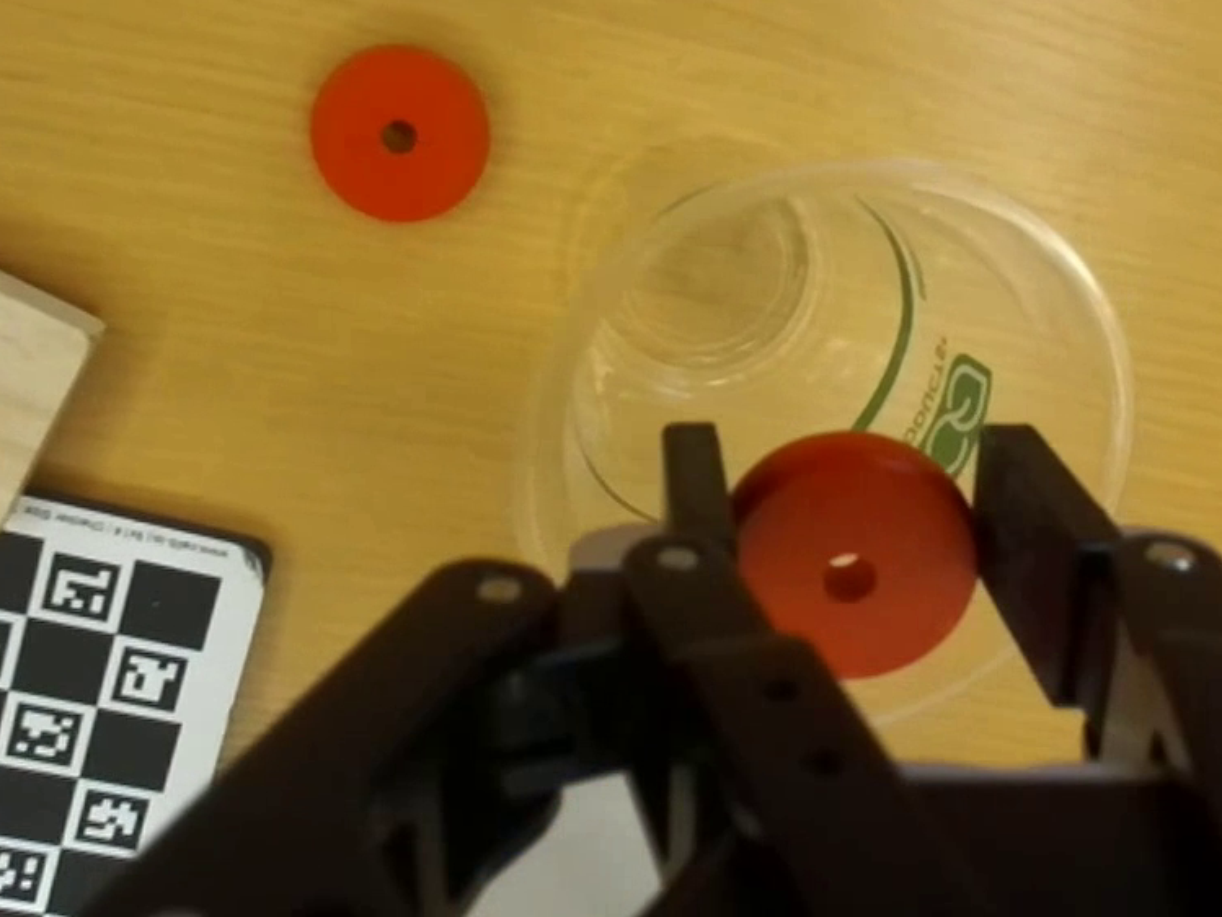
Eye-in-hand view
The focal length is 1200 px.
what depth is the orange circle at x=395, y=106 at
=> Roughly 249 millimetres.
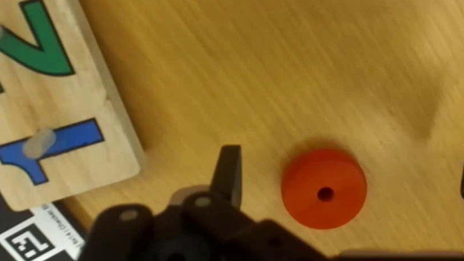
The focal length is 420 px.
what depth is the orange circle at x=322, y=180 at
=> Roughly 175 millimetres.
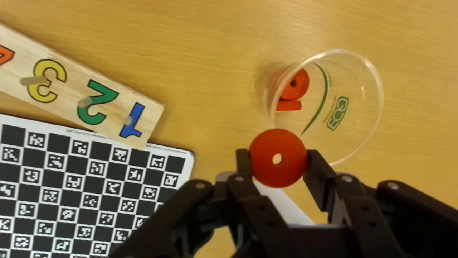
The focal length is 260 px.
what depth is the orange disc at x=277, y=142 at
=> Roughly 148 millimetres.
